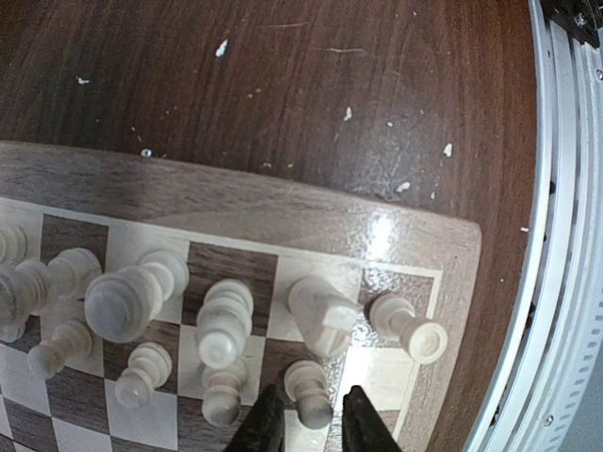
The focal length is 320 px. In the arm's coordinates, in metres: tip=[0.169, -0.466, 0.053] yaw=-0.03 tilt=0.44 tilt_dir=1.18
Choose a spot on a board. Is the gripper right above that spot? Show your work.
Board: pixel (267, 233)
Spot straight below the gripper: (313, 399)
Gap right in the picture ≈ -0.014 m
Gap up in the picture ≈ 0.054 m
Picture right, in the arm's axes = (cos(yaw), sin(yaw)) = (cos(-0.03), sin(-0.03)) = (1.000, -0.030)
Picture up, in the arm's axes = (-sin(yaw), cos(yaw)) = (0.030, 1.000)
Move = gap right × picture right + gap up × picture up = -0.014 × (1.000, -0.030) + 0.054 × (0.030, 1.000) = (-0.012, 0.054) m
Goal = tip + move = (0.169, -0.466) + (-0.012, 0.054) = (0.157, -0.412) m
Distance to move = √((-0.012)² + 0.054²) = 0.055 m
Lined up (within 0.02 m)? 0.055 ≥ 0.02, so no
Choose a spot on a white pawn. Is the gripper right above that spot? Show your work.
White pawn: pixel (421, 336)
Spot straight below the gripper: (313, 399)
Gap right in the picture ≈ 0.029 m
Gap up in the picture ≈ 0.024 m
Picture right, in the arm's axes = (cos(yaw), sin(yaw)) = (cos(-0.03), sin(-0.03)) = (1.000, -0.030)
Picture up, in the arm's axes = (-sin(yaw), cos(yaw)) = (0.030, 1.000)
Move = gap right × picture right + gap up × picture up = 0.029 × (1.000, -0.030) + 0.024 × (0.030, 1.000) = (0.030, 0.023) m
Goal = tip + move = (0.169, -0.466) + (0.030, 0.023) = (0.199, -0.443) m
Distance to move = √(0.030² + 0.023²) = 0.038 m
Lined up (within 0.02 m)? 0.038 ≥ 0.02, so no
